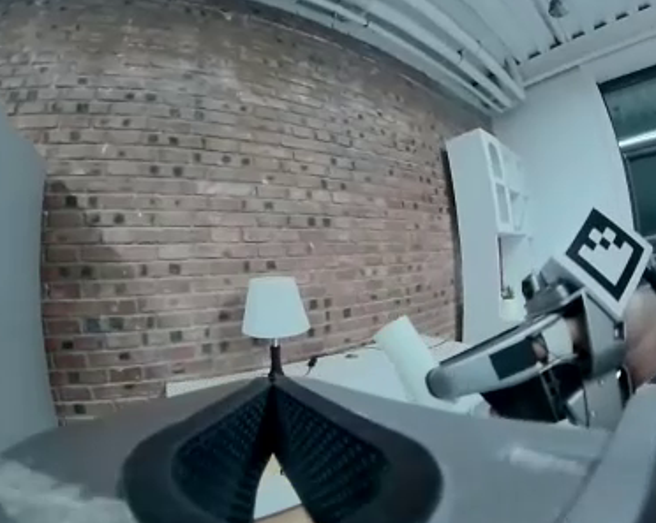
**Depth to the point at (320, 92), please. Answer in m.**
1.15 m.

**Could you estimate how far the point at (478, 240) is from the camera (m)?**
1.52 m.

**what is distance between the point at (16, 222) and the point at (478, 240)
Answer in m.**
1.98 m.

